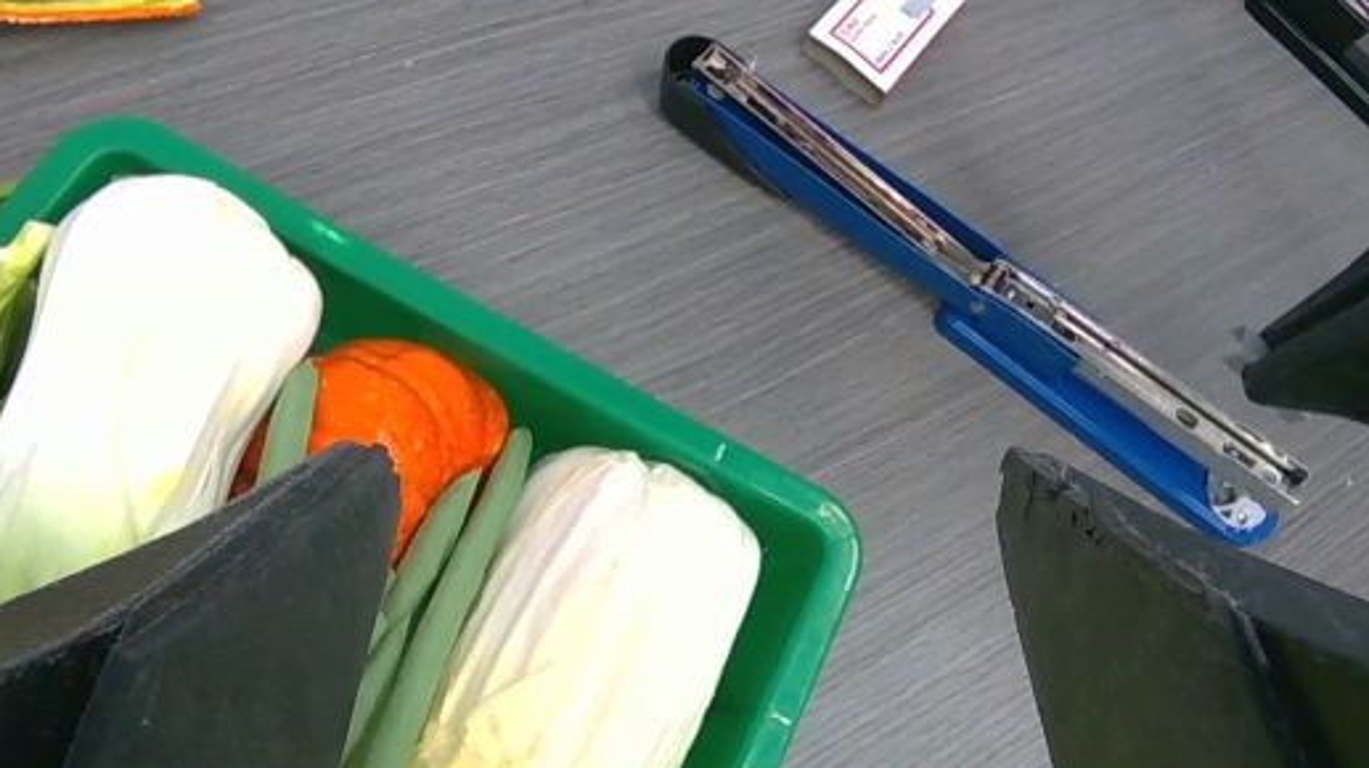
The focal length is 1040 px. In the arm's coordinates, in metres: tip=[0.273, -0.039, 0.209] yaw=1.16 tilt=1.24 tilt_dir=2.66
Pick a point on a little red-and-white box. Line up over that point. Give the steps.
Little red-and-white box: at (888, 17)
Where the gripper would land: (592, 580)
Offset right in the picture ≈ 0.118 m
Offset up in the picture ≈ 0.233 m
Picture right, in the arm's axes = (cos(yaw), sin(yaw)) = (cos(1.16), sin(1.16)) = (0.399, 0.917)
Picture up, in the arm's axes = (-sin(yaw), cos(yaw)) = (-0.917, 0.399)
Move = offset right · picture right + offset up · picture up = 0.118 · (0.399, 0.917) + 0.233 · (-0.917, 0.399) = (-0.167, 0.201) m
Target = tip + move = (0.273, -0.039) + (-0.167, 0.201) = (0.106, 0.162) m
Length of the move = √((-0.167)² + 0.201²) = 0.261 m
Already lined up (within 0.02 m)? 0.261 ≥ 0.02, so no
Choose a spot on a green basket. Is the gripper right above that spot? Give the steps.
Green basket: at (565, 401)
Where the gripper would land: (592, 580)
Offset right in the picture ≈ -0.008 m
Offset up in the picture ≈ 0.050 m
Picture right, in the arm's axes = (cos(yaw), sin(yaw)) = (cos(1.16), sin(1.16)) = (0.399, 0.917)
Picture up, in the arm's axes = (-sin(yaw), cos(yaw)) = (-0.917, 0.399)
Move = offset right · picture right + offset up · picture up = -0.008 · (0.399, 0.917) + 0.050 · (-0.917, 0.399) = (-0.049, 0.013) m
Target = tip + move = (0.273, -0.039) + (-0.049, 0.013) = (0.224, -0.026) m
Length of the move = √((-0.049)² + 0.013²) = 0.051 m
Lined up (within 0.02 m)? 0.051 ≥ 0.02, so no
